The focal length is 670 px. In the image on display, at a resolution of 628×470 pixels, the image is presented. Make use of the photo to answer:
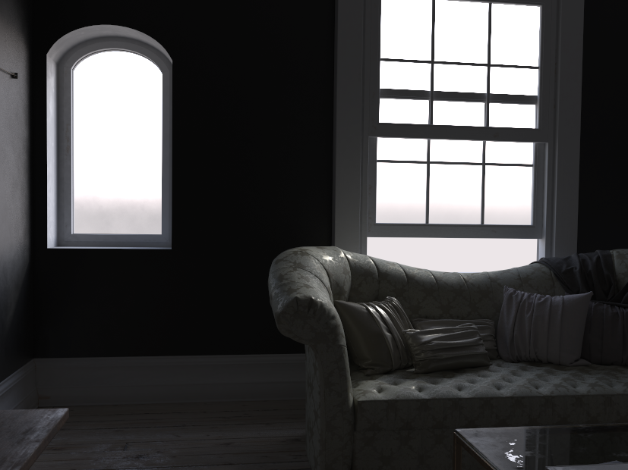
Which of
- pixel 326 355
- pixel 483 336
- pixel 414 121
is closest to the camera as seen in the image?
pixel 326 355

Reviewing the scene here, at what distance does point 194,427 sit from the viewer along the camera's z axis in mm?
4170

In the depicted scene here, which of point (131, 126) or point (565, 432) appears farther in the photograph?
point (131, 126)

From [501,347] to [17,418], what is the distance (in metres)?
2.99

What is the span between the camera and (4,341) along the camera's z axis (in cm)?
401

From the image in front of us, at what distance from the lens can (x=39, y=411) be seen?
6.65 feet

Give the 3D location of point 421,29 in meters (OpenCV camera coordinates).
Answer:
(0.78, -1.48, 4.86)

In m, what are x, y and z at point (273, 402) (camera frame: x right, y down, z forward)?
(-0.28, 1.19, 4.75)

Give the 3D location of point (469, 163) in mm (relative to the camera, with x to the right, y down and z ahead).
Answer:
(1155, -532, 4977)

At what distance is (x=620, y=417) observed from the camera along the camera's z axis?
343cm

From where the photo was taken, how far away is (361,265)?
13.8ft

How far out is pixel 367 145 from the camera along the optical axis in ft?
15.7

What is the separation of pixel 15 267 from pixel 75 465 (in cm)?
138

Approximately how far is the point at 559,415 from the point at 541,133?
2347 mm

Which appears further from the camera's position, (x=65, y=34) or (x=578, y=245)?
(x=578, y=245)

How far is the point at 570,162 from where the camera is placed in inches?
196

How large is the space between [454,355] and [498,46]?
8.02ft

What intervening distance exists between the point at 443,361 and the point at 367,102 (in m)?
1.99

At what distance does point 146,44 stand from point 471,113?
2434 millimetres

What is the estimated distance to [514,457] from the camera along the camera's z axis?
207cm

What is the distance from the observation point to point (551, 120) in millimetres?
4976

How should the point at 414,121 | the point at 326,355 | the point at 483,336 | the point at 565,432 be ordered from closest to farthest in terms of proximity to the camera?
the point at 565,432
the point at 326,355
the point at 483,336
the point at 414,121

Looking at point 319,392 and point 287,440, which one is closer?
point 319,392
